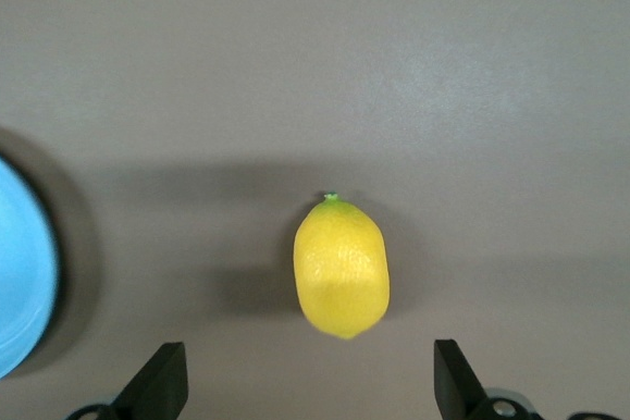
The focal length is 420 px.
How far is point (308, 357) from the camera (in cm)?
31.7
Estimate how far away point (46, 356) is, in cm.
32.3
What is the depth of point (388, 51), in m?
0.282
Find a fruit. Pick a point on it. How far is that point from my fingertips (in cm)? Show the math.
Where the fingertips would meet: at (310, 346), depth ≈ 16.4 cm
Fruit: at (341, 269), depth ≈ 24.7 cm
Ahead = object depth − fingertip depth = 24.7 − 16.4 = 8.3 cm
Right of the fingertips ≈ 1.2 cm
Down from the fingertips ≈ -1.5 cm
Distance = √(ahead² + right² + down²) = √(8.3² + 1.2² + (-1.5)²) = 8.5 cm
